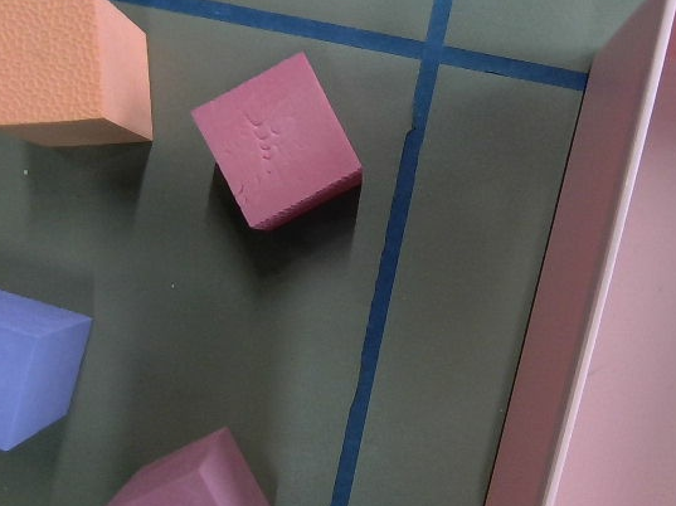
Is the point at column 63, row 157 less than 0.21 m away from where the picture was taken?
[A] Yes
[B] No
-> [B] No
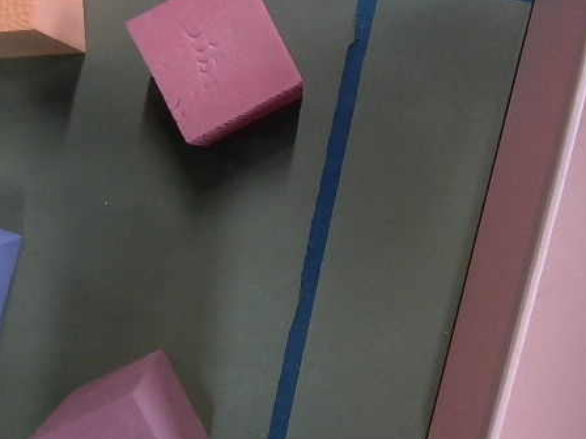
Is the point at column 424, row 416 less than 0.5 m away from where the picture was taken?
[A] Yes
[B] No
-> [A] Yes
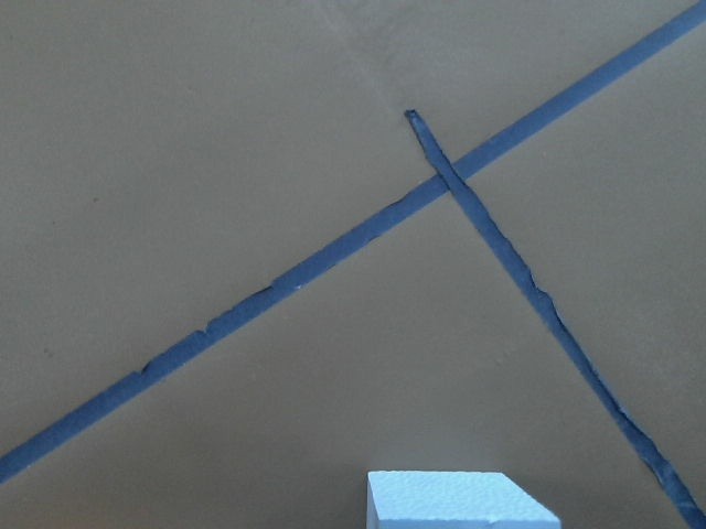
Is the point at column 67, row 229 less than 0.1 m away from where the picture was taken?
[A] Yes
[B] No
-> [B] No
